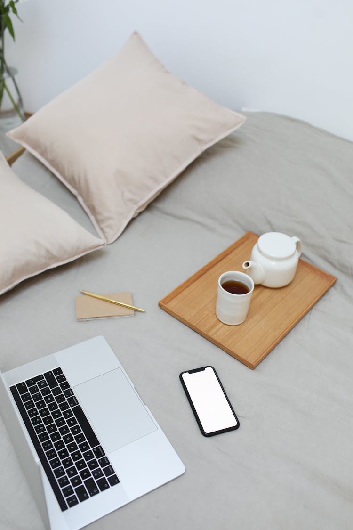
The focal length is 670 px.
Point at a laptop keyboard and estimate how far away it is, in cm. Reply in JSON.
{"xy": [63, 439], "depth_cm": 117.3}
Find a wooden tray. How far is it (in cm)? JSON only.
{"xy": [262, 305], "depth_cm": 139.6}
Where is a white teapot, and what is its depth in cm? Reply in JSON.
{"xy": [273, 259], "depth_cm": 137.9}
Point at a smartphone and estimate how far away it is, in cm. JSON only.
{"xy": [208, 401], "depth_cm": 123.2}
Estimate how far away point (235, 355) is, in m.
1.299
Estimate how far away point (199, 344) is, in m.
1.328
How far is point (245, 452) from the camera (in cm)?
117.1
